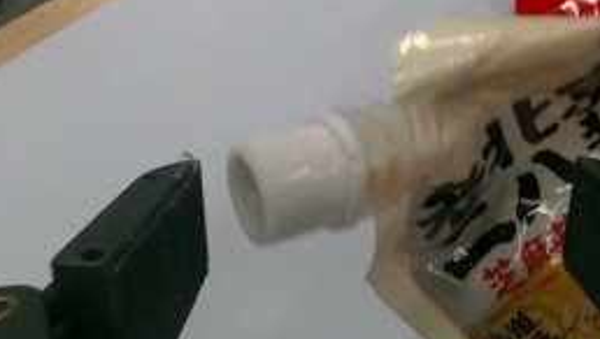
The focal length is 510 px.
I'd like the distance from the camera to the white cap at (289, 191). Use centimeters.
approximately 8.7 centimetres
Is the spot at (282, 117) nearer to the point the photo was taken from than the spot at (438, 207)?
no
Which of these is closer to the viewer: the spot at (533, 154) or the spot at (133, 98)?
the spot at (533, 154)
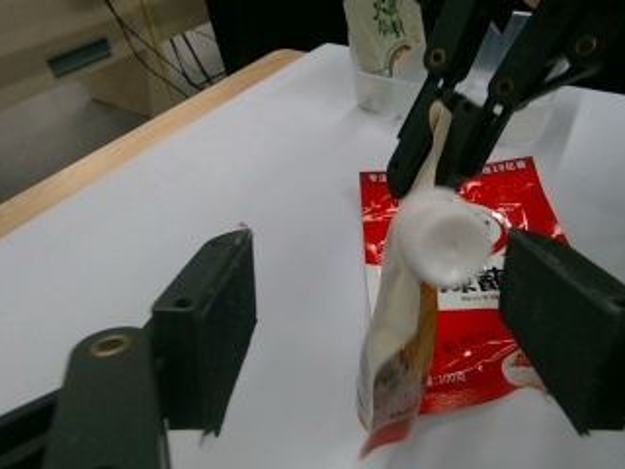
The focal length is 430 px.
I'd like the distance from the camera to the white screw cap at (444, 235). Use centimeters.
approximately 8.9 centimetres
Is the spot at (36, 350) nearer to the point the photo was taken from than the spot at (28, 172)?
yes
Which of these is closer to the viewer: the spot at (409, 55) or the spot at (153, 258)?
the spot at (153, 258)
